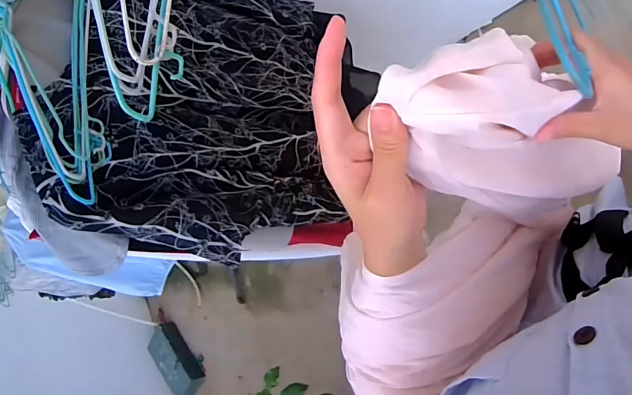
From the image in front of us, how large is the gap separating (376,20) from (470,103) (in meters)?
0.91

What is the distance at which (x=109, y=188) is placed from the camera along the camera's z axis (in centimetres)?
45.4

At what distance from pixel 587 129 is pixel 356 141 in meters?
0.16

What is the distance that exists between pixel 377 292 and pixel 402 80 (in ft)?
0.52

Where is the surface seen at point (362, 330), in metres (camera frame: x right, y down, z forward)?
(0.032, 0.106, 0.331)

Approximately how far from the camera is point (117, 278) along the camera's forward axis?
0.80 meters

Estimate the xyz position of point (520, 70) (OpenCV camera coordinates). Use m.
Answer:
(0.112, -0.069, 0.212)

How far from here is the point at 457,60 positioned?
7.99 inches

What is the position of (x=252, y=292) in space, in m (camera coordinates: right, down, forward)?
(-0.336, 0.486, 2.181)

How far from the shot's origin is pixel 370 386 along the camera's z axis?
1.166ft

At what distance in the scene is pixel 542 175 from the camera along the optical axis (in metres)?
0.32

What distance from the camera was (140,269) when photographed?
2.567 feet

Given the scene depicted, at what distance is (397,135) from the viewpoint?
21.9 cm

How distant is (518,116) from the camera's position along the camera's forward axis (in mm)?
217

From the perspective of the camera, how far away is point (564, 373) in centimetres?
21.2
